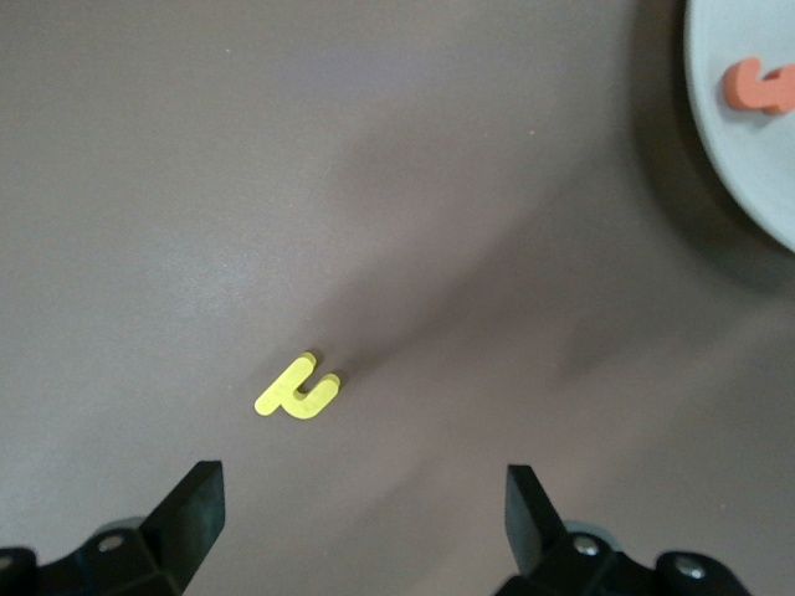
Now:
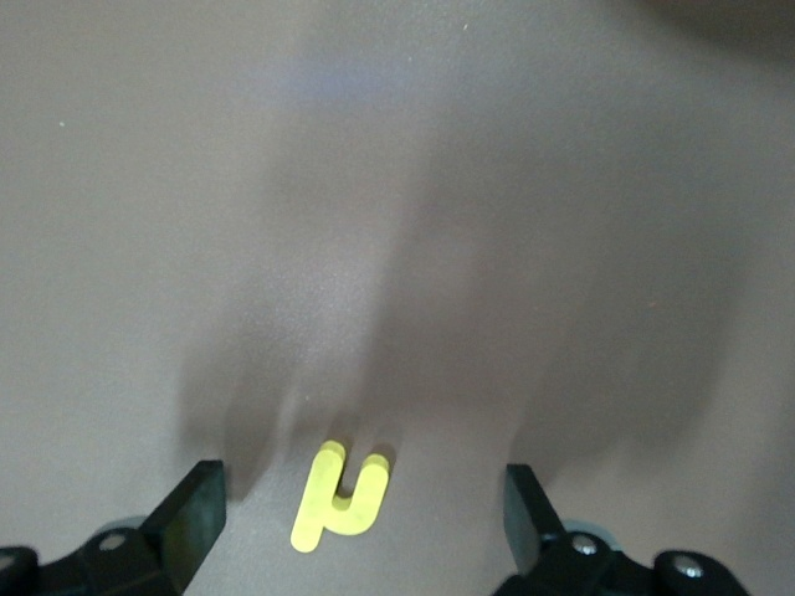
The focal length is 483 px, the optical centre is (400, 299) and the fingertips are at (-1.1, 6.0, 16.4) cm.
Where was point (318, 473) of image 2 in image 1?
[293, 370]
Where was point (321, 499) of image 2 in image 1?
[287, 386]
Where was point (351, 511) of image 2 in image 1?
[303, 402]
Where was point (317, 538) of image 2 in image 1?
[273, 409]
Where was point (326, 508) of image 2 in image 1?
[287, 393]
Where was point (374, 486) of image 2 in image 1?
[325, 393]
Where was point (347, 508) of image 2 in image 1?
[301, 400]
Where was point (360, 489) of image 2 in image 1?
[315, 392]
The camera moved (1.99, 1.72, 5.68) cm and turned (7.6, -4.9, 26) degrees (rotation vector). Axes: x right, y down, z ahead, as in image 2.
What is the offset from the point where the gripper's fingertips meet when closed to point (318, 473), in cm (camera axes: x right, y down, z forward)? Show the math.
Match in image 1: (293, 370)
Lens distortion: small
Corrected for the turn = (293, 370) rotated by (-7.6, 4.9, -26) degrees = (389, 466)
Disparity in x = 389 - 318 = 71 px
Pixels from centre = 389 - 400 = -11 px
Depth = (focal length * move right - pixels from centre * move ahead) / disparity = (483 * 1.99 - (-11) * 5.68) / 71 = (961.17 - (-62.48)) / 71 = 1023.65 / 71 = 14.4 cm
Right of the camera = (x - centre x) * depth / focal length = (318 - 400) * 14.4 / 483 = -2.4 cm
Down from the camera = (y - centre y) * depth / focal length = (473 - 299) * 14.4 / 483 = 5.2 cm
From the fingertips = (right, down, depth) - fingertips = (-2.4, 5.2, 14.4) - (-1.1, 6.0, 16.4) = (-1.3, -0.8, -2.0) cm
Would the fingertips close on that exact spot? yes
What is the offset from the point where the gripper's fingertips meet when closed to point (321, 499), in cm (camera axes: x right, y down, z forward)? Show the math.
Match in image 1: (287, 386)
Lens distortion: small
Corrected for the turn = (287, 386) rotated by (-7.6, 4.9, -26) degrees = (390, 484)
Disparity in x = 390 - 321 = 69 px
Pixels from centre = 390 - 400 = -10 px
Depth = (focal length * move right - pixels from centre * move ahead) / disparity = (483 * 1.99 - (-10) * 5.68) / 69 = (961.17 - (-56.8)) / 69 = 1017.97 / 69 = 14.8 cm
Right of the camera = (x - centre x) * depth / focal length = (321 - 400) * 14.8 / 483 = -2.4 cm
Down from the camera = (y - centre y) * depth / focal length = (499 - 299) * 14.8 / 483 = 6.1 cm
From the fingertips = (right, down, depth) - fingertips = (-2.4, 6.1, 14.8) - (-1.1, 6.0, 16.4) = (-1.3, 0.1, -1.6) cm
Would the fingertips close on that exact spot? yes
